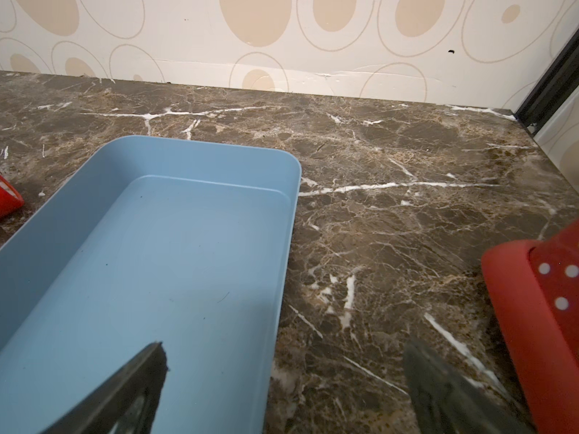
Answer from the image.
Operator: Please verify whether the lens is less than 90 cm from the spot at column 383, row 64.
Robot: Yes.
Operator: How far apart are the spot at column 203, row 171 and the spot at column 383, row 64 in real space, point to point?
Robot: Approx. 31.7 cm.
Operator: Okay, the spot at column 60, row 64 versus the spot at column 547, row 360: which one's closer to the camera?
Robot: The spot at column 547, row 360.
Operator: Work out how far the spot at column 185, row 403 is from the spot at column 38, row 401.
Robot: Approx. 8.6 cm.
